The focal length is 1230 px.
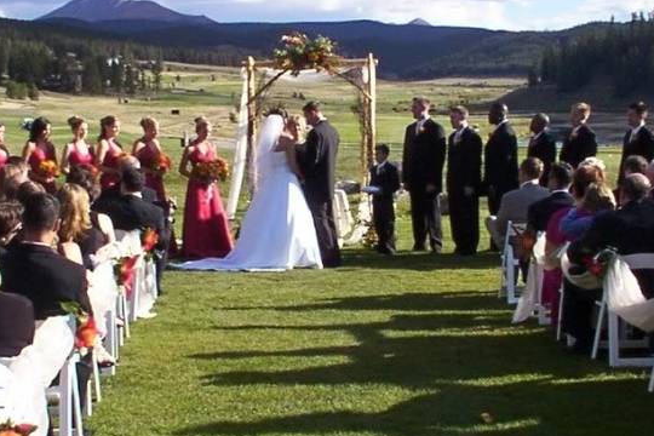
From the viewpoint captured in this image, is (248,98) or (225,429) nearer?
(225,429)

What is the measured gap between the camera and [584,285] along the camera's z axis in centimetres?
982

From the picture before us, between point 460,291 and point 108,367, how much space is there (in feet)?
17.8

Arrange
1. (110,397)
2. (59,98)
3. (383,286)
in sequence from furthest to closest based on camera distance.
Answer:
(59,98), (383,286), (110,397)

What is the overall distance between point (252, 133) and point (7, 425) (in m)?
16.4

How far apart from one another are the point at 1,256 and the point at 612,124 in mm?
66904

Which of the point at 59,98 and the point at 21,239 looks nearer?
the point at 21,239

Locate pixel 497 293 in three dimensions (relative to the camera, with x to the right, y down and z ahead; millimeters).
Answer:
(1856, 827, 13456)

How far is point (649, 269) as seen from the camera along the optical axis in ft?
31.1

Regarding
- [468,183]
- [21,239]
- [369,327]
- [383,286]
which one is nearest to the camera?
[21,239]

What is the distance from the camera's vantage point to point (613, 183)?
968 inches

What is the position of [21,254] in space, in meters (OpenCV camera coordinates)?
(-1.78, 0.21, 7.13)

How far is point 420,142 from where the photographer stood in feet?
57.0

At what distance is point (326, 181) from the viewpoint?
645 inches

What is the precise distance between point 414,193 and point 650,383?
900 centimetres

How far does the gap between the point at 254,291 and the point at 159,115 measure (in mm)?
41524

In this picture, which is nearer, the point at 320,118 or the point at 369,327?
the point at 369,327

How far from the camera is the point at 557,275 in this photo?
11.0 meters

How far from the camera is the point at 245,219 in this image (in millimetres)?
16379

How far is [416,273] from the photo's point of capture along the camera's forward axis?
15.2 meters

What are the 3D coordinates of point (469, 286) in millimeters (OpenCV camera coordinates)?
(1617, 779, 14016)

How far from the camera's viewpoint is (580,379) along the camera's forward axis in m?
9.15

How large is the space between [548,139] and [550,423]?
8.88 meters
